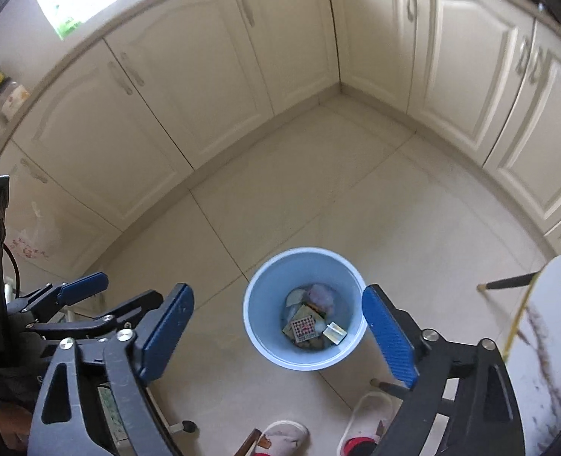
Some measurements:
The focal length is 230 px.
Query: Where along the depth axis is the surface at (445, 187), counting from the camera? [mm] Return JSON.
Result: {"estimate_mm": 692}
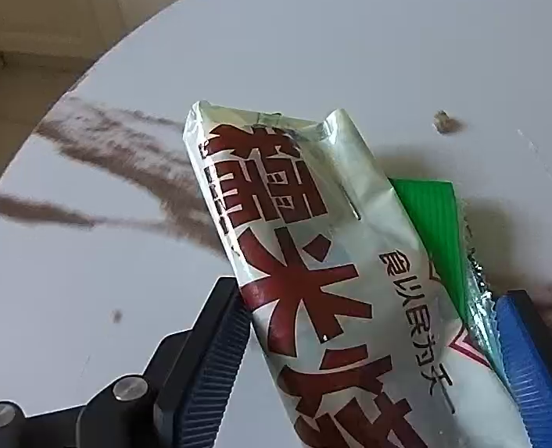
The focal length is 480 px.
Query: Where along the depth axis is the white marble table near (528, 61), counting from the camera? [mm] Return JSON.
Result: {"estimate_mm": 168}
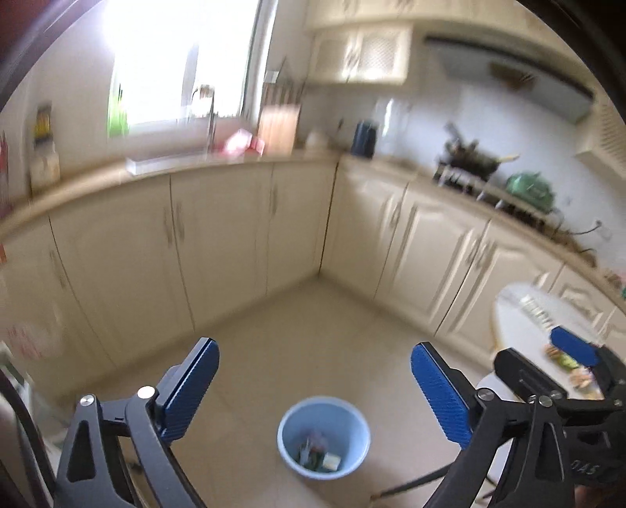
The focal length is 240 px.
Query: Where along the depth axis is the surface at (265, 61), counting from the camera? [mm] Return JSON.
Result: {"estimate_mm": 1034}
